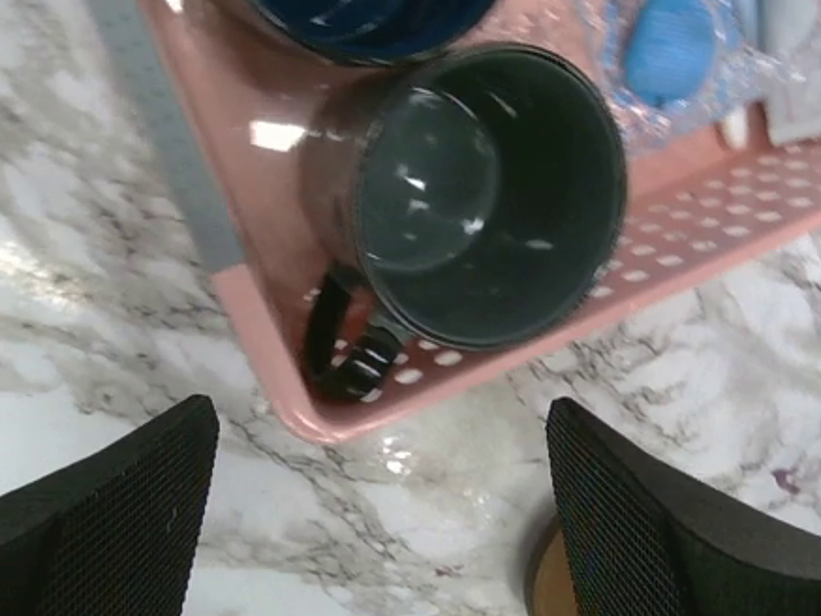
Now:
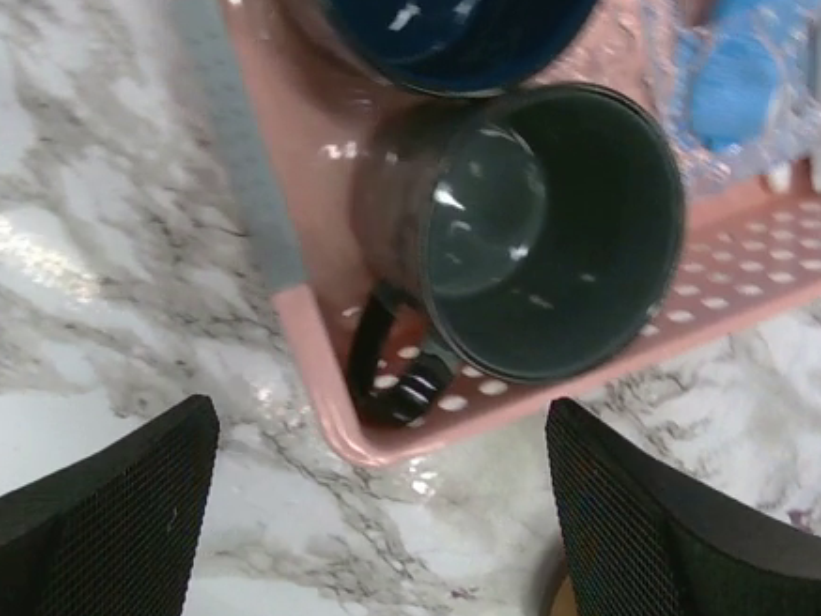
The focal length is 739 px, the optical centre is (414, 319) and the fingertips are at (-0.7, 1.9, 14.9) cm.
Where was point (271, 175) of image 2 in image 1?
[202, 158]
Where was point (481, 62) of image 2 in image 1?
[417, 30]
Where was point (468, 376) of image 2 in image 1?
[423, 349]
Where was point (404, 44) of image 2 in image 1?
[344, 19]
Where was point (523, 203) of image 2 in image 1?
[475, 174]
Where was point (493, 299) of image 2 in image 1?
[448, 274]
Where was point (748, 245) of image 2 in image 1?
[705, 202]
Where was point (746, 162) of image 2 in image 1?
[689, 116]
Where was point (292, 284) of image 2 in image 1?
[230, 267]
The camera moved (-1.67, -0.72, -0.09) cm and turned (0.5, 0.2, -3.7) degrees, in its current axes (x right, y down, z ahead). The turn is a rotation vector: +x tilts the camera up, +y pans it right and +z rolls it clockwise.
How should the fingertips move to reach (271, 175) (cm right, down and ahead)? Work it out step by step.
In image 1: (202, 158)
Lens distortion: small
Corrected for the turn = (202, 158) rotated by (-0.5, -0.2, 3.7) degrees = (210, 151)
Disparity in x = 210 − 271 = -61 px
Pixels from centre = 210 − 414 = -204 px
Depth = (focal length × move right − pixels from centre × move ahead) / disparity = (739 × (-1.67) − (-204) × (-0.09)) / (-61) = (-1234.13 − 18.36) / (-61) = -1252.49 / (-61) = 20.5 cm
Right of the camera = (x − centre x) × depth / focal length = (271 − 414) × 20.5 / 739 = -4.0 cm
Down from the camera = (y − centre y) × depth / focal length = (175 − 319) × 20.5 / 739 = -4.0 cm
From the fingertips = (right, down, depth) − fingertips = (-4.0, -4.0, 20.5) − (-0.7, 1.9, 14.9) = (-3.3, -5.9, 5.6) cm
Between the fingers? no
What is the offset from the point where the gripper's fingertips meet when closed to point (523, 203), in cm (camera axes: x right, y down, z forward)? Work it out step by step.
In image 1: (475, 174)
Lens distortion: small
Corrected for the turn = (475, 174) rotated by (-0.5, -0.2, 3.7) degrees = (481, 185)
Disparity in x = 481 − 523 = -42 px
Pixels from centre = 481 − 414 = 67 px
Depth = (focal length × move right − pixels from centre × move ahead) / disparity = (739 × (-1.67) − 67 × (-0.09)) / (-42) = (-1234.13 − (-6.03)) / (-42) = -1228.1 / (-42) = 29.2 cm
Right of the camera = (x − centre x) × depth / focal length = (523 − 414) × 29.2 / 739 = 4.3 cm
Down from the camera = (y − centre y) × depth / focal length = (203 − 319) × 29.2 / 739 = -4.6 cm
From the fingertips = (right, down, depth) − fingertips = (4.3, -4.6, 29.2) − (-0.7, 1.9, 14.9) = (5.0, -6.5, 14.3) cm
Between the fingers? no
